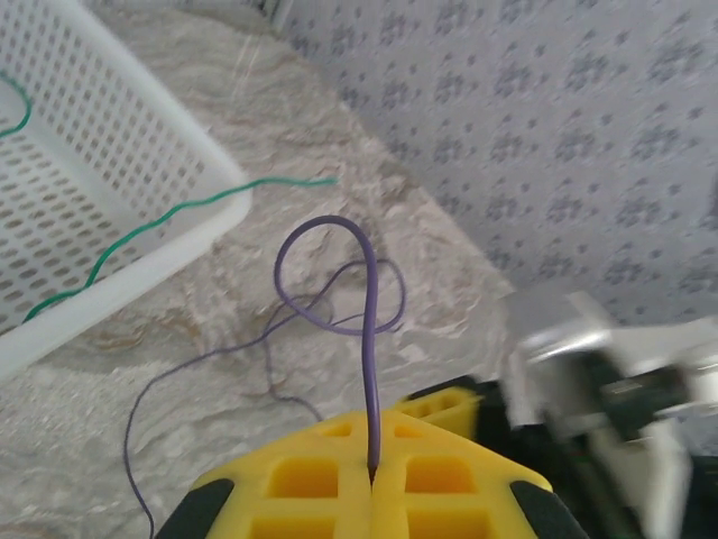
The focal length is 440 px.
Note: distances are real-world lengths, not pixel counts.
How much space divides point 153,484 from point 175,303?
130 mm

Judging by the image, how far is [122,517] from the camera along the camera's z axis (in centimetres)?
26.0

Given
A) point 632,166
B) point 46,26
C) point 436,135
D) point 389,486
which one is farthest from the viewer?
point 436,135

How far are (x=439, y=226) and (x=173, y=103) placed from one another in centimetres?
37.4

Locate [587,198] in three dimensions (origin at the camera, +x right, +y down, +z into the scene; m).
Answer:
(0.293, -0.095, 0.576)

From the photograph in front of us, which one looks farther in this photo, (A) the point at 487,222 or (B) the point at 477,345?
(A) the point at 487,222

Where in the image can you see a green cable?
(146, 227)

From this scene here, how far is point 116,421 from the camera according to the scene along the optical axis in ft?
0.93

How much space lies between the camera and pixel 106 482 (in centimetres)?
26.4

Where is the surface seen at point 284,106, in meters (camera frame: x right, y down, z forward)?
(-0.101, -0.206, 0.551)

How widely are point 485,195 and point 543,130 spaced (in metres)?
0.12

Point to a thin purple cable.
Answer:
(369,371)

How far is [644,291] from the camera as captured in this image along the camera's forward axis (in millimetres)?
588

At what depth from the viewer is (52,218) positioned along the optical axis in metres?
0.32

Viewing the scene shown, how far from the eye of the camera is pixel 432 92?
0.63 metres

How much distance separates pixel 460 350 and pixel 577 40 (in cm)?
38.3

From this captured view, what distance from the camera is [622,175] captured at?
542 millimetres

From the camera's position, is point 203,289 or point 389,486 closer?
point 389,486

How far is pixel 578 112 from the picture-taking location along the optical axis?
1.766 feet
